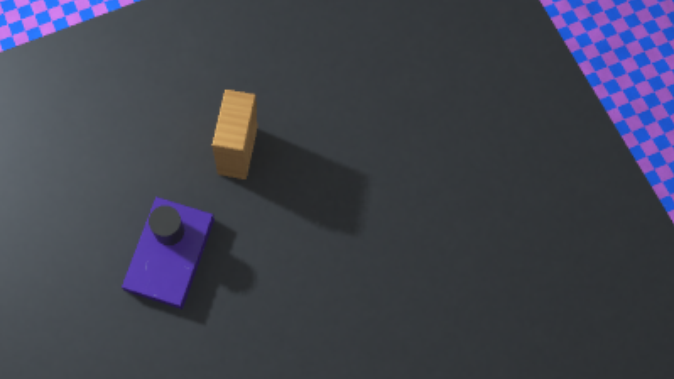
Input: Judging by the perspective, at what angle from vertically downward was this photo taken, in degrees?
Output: approximately 20°
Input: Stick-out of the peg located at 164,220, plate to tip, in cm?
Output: approximately 2.5 centimeters
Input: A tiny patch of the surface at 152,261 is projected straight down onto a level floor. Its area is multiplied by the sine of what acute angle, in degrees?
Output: approximately 90°
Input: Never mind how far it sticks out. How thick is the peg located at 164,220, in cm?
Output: approximately 2.2 centimeters
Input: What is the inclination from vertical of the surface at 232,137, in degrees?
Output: approximately 89°
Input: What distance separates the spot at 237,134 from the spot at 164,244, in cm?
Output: approximately 9.6 centimeters
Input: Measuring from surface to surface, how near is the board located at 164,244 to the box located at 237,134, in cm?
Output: approximately 3.5 centimeters
